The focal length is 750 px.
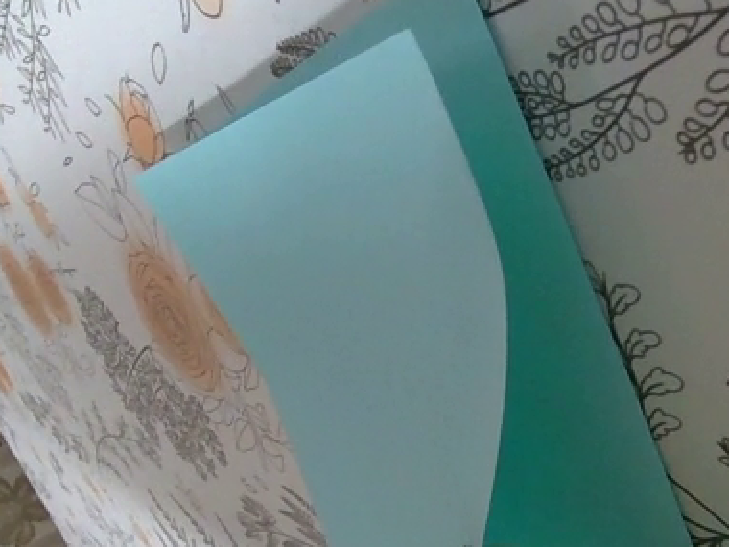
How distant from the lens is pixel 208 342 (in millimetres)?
181

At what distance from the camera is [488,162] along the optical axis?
84mm

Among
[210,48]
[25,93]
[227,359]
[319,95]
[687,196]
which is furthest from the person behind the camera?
[25,93]

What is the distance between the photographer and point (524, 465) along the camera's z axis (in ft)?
0.332

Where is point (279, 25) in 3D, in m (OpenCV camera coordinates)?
(-0.011, -0.034, 0.106)

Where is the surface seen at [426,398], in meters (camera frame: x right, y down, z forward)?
(0.010, 0.019, 0.114)

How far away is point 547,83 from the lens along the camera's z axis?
2.92 inches

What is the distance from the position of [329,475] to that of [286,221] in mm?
58

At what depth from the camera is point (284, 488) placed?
18.6cm

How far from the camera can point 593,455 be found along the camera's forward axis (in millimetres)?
90

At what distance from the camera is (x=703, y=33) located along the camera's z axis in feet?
0.196

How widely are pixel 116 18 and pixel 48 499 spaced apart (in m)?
0.546

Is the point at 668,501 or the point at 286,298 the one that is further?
the point at 286,298

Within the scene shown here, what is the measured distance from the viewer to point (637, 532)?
0.090 m

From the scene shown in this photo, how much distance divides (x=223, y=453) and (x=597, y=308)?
15.2 centimetres

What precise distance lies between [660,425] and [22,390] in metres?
0.430

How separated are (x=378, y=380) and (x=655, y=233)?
2.43 inches

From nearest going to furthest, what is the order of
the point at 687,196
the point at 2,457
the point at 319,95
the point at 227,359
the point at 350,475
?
the point at 687,196 → the point at 319,95 → the point at 350,475 → the point at 227,359 → the point at 2,457

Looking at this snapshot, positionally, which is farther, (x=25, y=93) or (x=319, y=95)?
(x=25, y=93)

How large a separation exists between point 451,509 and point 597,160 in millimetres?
71

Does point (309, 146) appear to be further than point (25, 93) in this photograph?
No

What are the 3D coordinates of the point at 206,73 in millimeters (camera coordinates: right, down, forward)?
(-25, -32, 127)

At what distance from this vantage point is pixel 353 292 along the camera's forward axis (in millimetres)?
117
